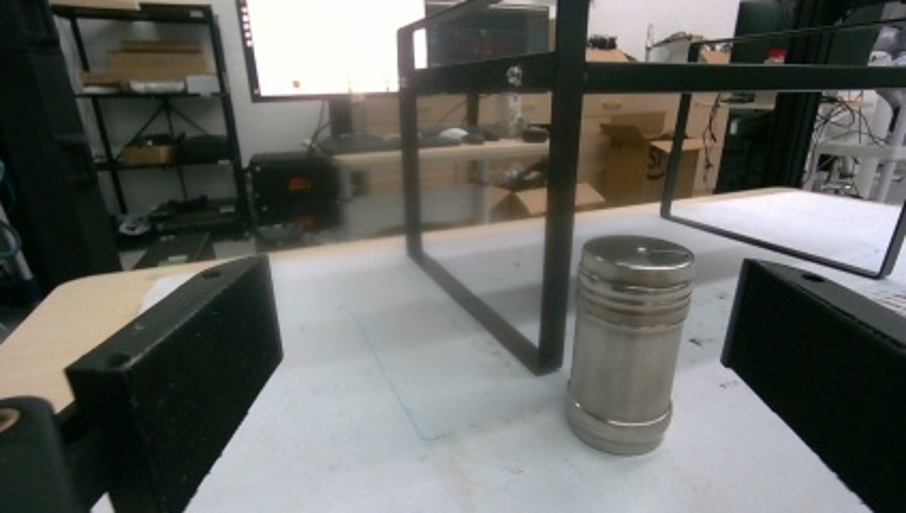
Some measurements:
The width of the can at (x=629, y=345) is 38 mm.
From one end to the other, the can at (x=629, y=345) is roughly 86 mm.
